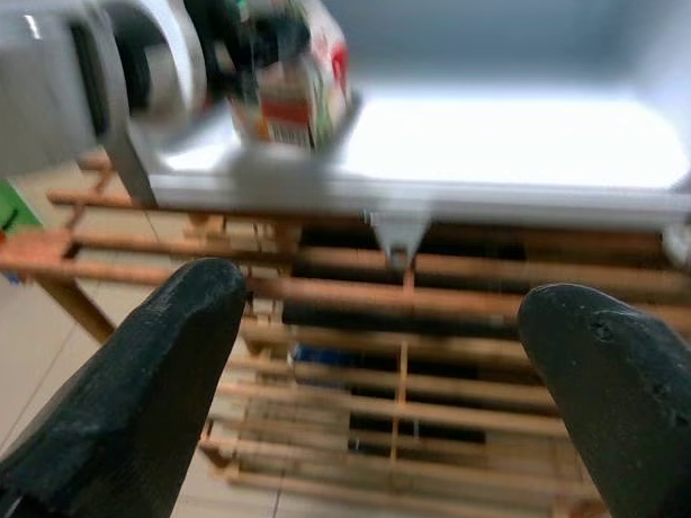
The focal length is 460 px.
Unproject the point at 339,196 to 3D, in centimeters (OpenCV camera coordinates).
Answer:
(-0.4, -4.3, 30.6)

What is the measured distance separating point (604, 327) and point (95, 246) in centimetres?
34.3

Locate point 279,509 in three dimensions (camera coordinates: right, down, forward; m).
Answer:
(-0.116, 0.440, 0.796)

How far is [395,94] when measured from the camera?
35.6 cm

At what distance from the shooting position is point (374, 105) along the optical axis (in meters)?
0.347

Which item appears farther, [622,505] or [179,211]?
[179,211]

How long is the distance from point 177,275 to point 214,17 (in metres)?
0.191

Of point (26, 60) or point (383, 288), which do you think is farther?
point (383, 288)

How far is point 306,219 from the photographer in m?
0.332

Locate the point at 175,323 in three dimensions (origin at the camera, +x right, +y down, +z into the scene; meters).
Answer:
(-0.026, 0.010, 0.069)

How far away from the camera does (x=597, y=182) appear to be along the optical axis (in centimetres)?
27.5

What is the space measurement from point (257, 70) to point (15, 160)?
5.46 inches

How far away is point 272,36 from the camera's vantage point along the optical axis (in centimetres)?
25.0

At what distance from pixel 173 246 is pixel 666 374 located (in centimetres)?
31.0

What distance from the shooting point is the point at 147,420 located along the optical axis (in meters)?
0.060

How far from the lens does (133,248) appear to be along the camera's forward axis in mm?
325

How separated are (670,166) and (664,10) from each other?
11.1cm

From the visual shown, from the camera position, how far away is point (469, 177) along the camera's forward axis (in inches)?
11.36

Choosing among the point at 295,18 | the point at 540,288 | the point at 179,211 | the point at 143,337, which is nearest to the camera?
the point at 143,337

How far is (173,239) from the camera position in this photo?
32.6 cm

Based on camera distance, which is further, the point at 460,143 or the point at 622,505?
the point at 460,143

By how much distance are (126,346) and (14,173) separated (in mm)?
149

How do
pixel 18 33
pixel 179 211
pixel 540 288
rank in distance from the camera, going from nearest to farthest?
pixel 540 288
pixel 18 33
pixel 179 211
